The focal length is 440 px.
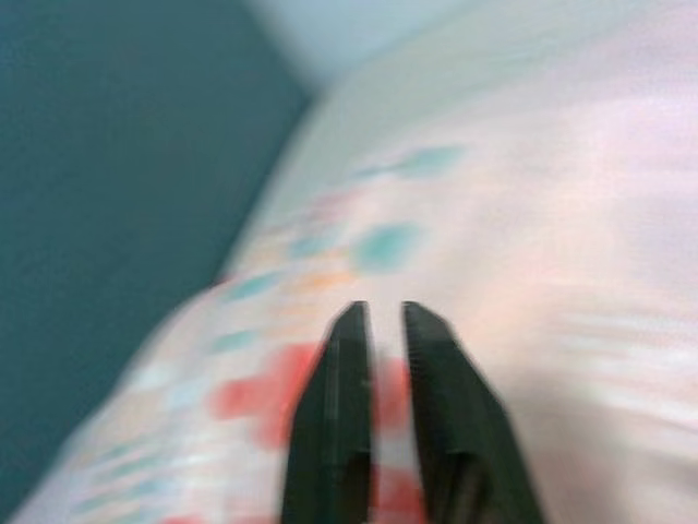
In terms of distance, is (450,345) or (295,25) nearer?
(450,345)

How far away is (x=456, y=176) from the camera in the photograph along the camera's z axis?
19.1 cm

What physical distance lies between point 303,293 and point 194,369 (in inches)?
2.71

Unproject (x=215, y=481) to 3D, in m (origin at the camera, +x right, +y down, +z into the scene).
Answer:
(-0.047, 0.081, 0.157)

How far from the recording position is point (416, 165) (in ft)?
0.70

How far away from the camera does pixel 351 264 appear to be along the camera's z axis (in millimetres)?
188

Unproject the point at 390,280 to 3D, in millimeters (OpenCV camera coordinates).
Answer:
(17, 9, 169)

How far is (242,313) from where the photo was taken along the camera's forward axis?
21.4cm

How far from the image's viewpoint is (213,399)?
186mm

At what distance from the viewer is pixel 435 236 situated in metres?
0.17

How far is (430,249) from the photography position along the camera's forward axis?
17.0cm

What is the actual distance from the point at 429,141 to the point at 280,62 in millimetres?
722

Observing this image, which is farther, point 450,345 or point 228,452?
point 228,452

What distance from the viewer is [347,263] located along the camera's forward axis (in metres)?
0.19

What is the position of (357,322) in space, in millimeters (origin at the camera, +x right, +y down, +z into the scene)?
(3, 14, 96)

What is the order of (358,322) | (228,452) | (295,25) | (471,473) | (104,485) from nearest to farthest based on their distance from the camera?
(471,473) < (358,322) < (228,452) < (104,485) < (295,25)

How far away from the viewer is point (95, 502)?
19.4cm

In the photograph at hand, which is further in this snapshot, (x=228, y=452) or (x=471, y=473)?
(x=228, y=452)

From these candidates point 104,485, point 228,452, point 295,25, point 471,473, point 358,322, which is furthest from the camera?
point 295,25

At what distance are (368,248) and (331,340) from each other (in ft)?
0.34

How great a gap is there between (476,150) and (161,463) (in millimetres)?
188

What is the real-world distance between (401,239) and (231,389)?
3.69 inches

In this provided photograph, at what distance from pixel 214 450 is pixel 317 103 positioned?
0.76m
